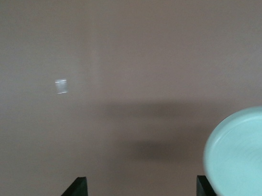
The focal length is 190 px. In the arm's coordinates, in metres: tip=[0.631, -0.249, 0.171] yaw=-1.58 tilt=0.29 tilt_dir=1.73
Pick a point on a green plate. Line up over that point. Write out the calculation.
Green plate: at (258, 160)
Where the gripper would land: (176, 131)
Error right in the picture ~ 0.132 m
Error up in the picture ~ -0.037 m
Picture right, in the arm's axes = (cos(yaw), sin(yaw)) = (cos(-1.58), sin(-1.58)) = (-0.009, -1.000)
Picture up, in the arm's axes = (-sin(yaw), cos(yaw)) = (1.000, -0.009)
Move = error right * picture right + error up * picture up = 0.132 * (-0.009, -1.000) + (-0.037) * (1.000, -0.009) = (-0.038, -0.132) m
Goal = tip + move = (0.631, -0.249) + (-0.038, -0.132) = (0.593, -0.381) m
Distance to move = sqrt((-0.038)**2 + (-0.132)**2) = 0.137 m
Lined up already (within 0.02 m)? 0.137 >= 0.02, so no
